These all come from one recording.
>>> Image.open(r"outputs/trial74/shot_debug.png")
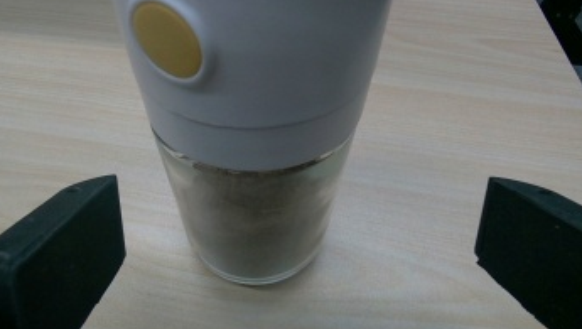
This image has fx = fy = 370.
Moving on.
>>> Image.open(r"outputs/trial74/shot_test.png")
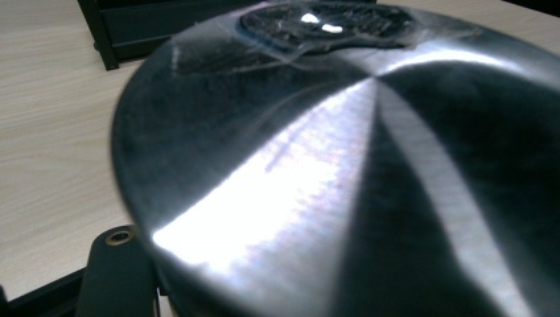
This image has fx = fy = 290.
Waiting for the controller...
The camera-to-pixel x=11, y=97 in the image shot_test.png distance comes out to 7.4 inches.
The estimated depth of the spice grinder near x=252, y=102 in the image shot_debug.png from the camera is 2.8 inches.
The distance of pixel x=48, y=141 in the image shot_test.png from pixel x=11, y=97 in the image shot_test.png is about 2.5 inches.
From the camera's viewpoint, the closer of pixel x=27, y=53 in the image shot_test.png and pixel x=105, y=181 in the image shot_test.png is pixel x=105, y=181 in the image shot_test.png.
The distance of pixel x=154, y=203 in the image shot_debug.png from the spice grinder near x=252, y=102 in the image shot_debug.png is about 5.0 inches.
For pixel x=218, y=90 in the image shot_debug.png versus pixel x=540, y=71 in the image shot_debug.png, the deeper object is pixel x=540, y=71 in the image shot_debug.png.
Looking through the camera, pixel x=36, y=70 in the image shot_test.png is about 8.4 inches away.
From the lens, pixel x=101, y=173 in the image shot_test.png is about 5.5 inches away.
